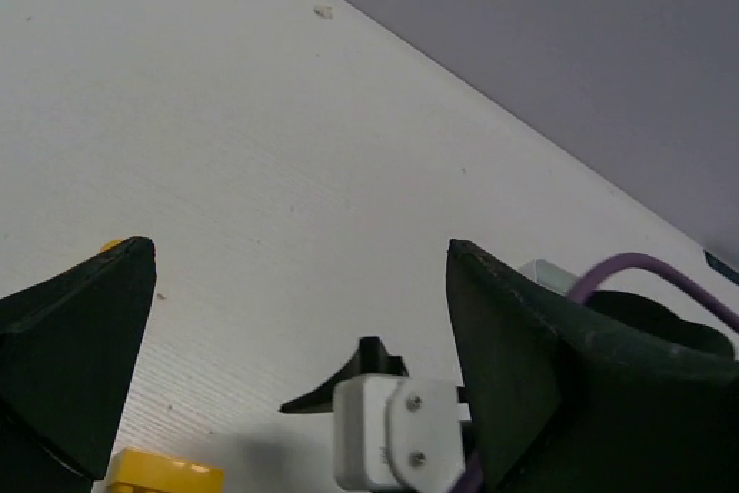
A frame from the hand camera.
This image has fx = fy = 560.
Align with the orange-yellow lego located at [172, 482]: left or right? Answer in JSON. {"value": "left"}
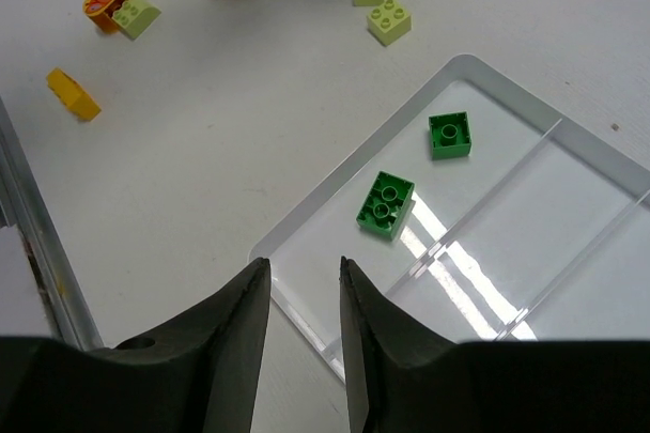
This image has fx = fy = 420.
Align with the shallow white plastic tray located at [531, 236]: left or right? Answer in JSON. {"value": "right"}
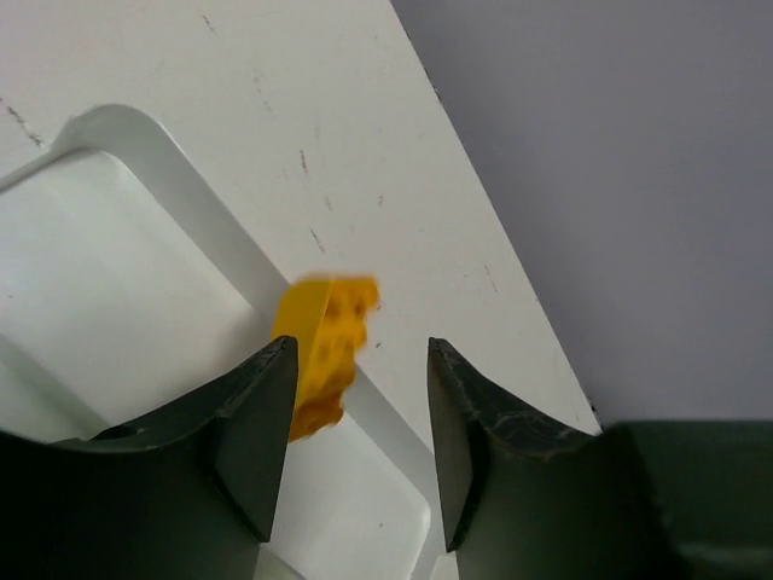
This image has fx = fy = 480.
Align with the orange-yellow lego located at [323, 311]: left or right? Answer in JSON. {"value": "left"}
